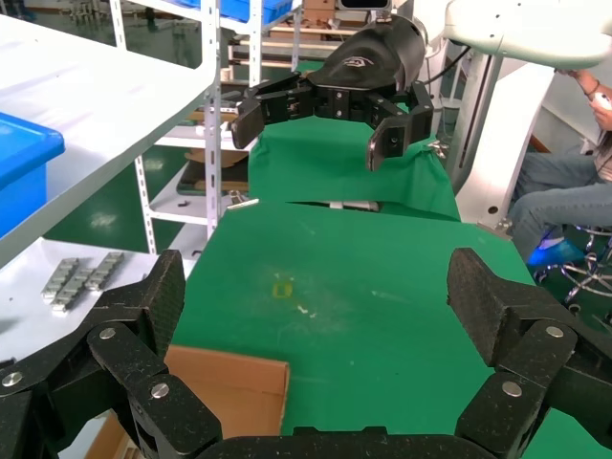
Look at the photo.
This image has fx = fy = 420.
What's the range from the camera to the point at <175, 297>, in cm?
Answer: Approx. 14.0 cm.
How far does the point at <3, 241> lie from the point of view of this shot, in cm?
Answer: Approx. 29.4 cm.
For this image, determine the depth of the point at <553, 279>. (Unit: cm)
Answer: Approx. 211.6 cm.
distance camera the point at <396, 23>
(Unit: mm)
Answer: Approx. 396 mm.
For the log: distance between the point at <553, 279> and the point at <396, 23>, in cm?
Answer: Approx. 211.2 cm.
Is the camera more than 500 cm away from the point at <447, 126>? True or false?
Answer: False.
